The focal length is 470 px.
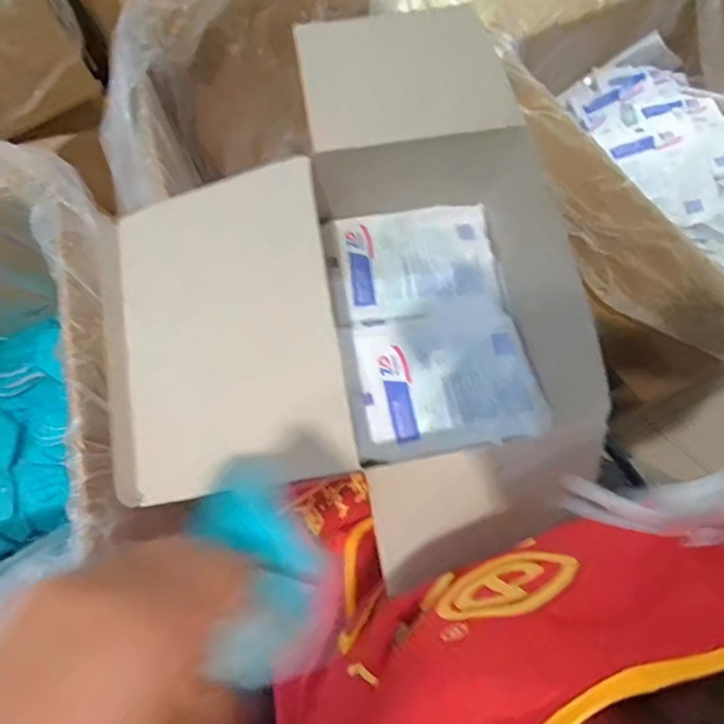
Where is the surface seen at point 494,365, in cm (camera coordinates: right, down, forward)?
(13.5, 0.4, 48.2)

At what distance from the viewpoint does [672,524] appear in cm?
16.0

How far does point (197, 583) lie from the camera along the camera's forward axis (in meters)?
0.168

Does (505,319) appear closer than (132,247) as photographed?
No

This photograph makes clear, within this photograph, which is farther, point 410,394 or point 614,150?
point 614,150

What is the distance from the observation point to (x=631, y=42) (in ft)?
2.758

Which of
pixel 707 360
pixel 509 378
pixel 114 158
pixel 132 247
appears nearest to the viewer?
pixel 132 247

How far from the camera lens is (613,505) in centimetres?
17.3

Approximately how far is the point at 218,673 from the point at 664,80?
1067 millimetres

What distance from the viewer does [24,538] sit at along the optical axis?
0.820 metres

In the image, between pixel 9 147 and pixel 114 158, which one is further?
pixel 114 158

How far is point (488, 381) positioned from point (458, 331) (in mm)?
60

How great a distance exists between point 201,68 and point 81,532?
0.814 meters

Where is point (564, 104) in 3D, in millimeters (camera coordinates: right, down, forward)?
(374, -476, 874)

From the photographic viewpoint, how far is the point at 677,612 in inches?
7.85

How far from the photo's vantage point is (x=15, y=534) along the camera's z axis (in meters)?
0.815

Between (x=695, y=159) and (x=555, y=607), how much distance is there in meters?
0.767

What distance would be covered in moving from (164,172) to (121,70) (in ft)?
0.596

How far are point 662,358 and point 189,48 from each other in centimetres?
84.5

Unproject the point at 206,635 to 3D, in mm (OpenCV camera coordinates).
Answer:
(-53, 94, 162)

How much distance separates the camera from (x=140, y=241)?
0.414 meters

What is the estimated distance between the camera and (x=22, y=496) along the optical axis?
82.1 centimetres

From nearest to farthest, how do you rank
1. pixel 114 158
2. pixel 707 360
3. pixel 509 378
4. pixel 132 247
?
pixel 132 247
pixel 509 378
pixel 707 360
pixel 114 158
